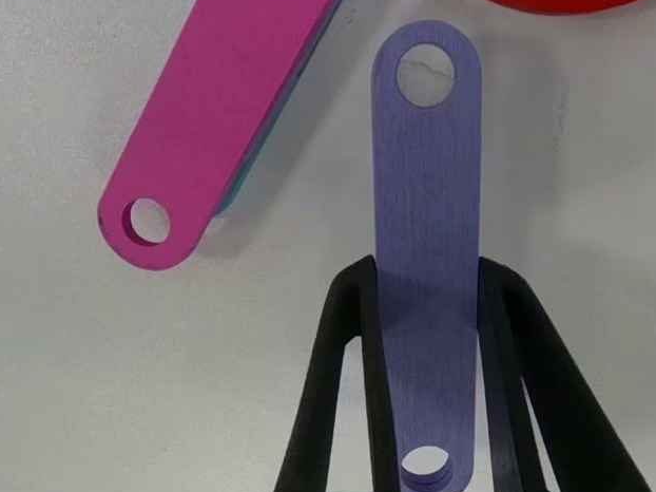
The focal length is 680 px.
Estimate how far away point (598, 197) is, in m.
0.135
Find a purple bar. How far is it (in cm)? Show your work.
Position in the image: (425, 248)
Opposite edges: (375, 263), (479, 263)
Size in pixels = 479 - 375 = 104 px
Real size ~ 1.8 cm
Depth = focal length * real size / size in pixels = 680 * 1.8 / 104 = 11.8 cm
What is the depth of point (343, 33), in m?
0.129
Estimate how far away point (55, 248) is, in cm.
14.9
